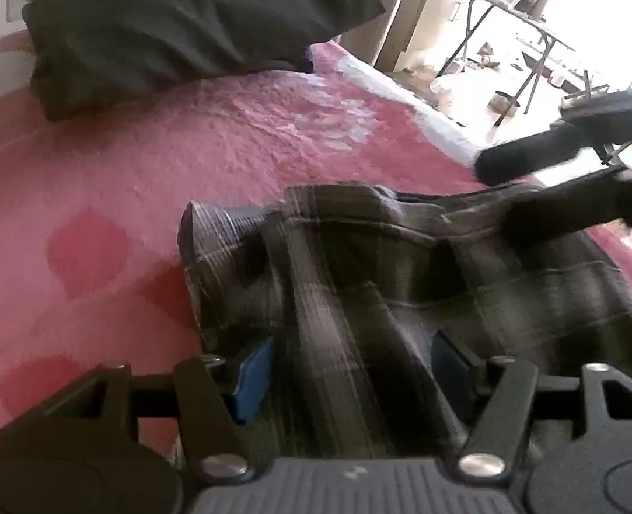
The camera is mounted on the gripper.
Range to pixel column 52, row 197 (metres)?

Roughly 0.215 metres.

Range to pixel column 301, row 44 (metres)?

Roughly 0.310 metres.

Range to pixel column 585, row 3 (metres)?

Roughly 1.973 metres.

Range to pixel column 586, row 343 (metres)?

Roughly 0.171 metres.

